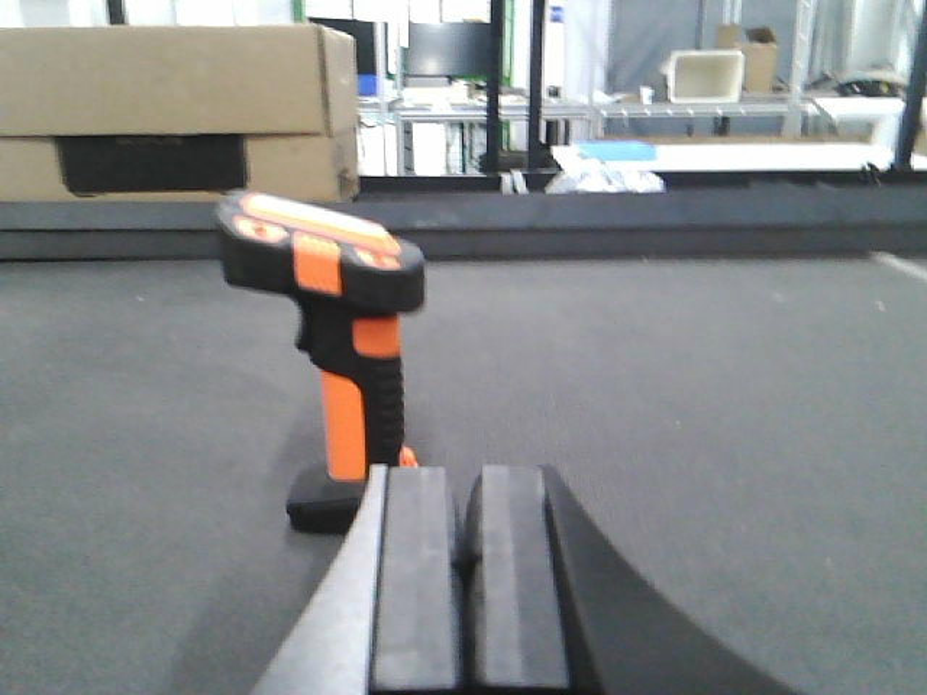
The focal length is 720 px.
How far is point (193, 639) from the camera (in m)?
0.331
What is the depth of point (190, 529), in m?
0.411
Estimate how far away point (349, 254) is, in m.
0.347
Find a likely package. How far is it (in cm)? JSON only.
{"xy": [118, 112], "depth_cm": 94.5}
